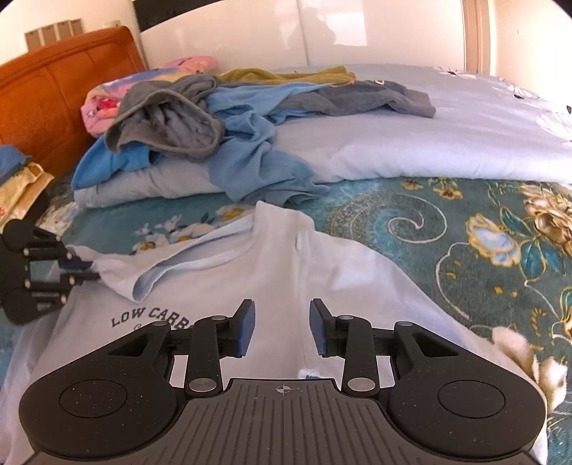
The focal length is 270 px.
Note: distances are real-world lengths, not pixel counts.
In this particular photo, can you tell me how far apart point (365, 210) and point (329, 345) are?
9.57 inches

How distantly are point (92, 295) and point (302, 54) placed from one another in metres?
1.615

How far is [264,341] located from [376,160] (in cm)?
27.0

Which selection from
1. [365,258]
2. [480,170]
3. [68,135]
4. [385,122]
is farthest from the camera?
[68,135]

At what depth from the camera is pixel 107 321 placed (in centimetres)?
25.1

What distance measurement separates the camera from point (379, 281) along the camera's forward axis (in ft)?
0.747

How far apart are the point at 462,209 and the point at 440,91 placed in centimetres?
37.8

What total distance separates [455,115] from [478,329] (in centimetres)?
40.8

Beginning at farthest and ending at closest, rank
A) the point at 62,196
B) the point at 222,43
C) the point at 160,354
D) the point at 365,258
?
the point at 222,43, the point at 62,196, the point at 365,258, the point at 160,354

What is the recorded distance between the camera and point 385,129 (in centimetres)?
36.3

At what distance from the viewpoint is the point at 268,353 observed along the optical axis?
0.652 feet

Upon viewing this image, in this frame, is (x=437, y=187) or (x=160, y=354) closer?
(x=160, y=354)

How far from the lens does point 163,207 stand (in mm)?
416

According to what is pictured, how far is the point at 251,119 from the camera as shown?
36.1 cm

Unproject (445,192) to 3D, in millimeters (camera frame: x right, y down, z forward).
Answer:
(216, -71, 307)

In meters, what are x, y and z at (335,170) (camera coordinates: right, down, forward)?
(0.069, -0.100, 0.345)

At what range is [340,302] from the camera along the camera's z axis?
22.2cm

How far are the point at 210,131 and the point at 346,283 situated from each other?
0.859 ft

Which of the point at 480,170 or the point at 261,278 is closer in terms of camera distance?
the point at 261,278

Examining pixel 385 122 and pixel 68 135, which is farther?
pixel 68 135

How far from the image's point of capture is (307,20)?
3.722 feet

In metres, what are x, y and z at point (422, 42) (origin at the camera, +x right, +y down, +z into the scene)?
(0.833, -1.218, 1.096)

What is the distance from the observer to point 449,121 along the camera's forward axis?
1.190ft
